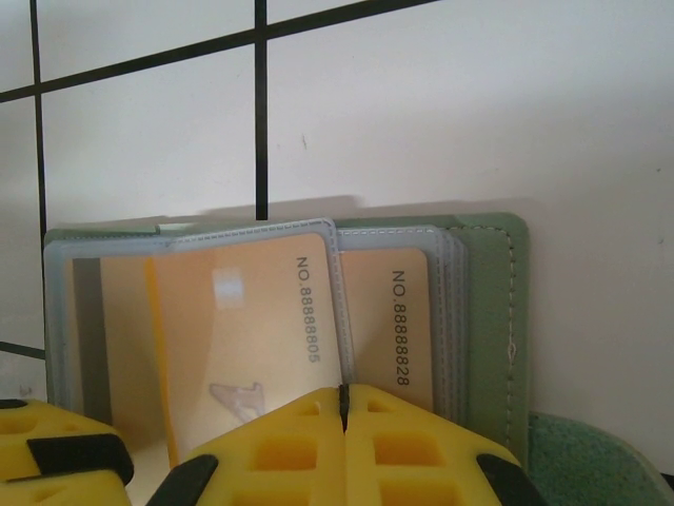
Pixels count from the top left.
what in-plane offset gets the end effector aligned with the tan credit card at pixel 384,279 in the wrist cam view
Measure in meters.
right by 0.008 m, up by 0.028 m
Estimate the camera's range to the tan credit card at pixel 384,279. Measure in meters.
about 0.089 m
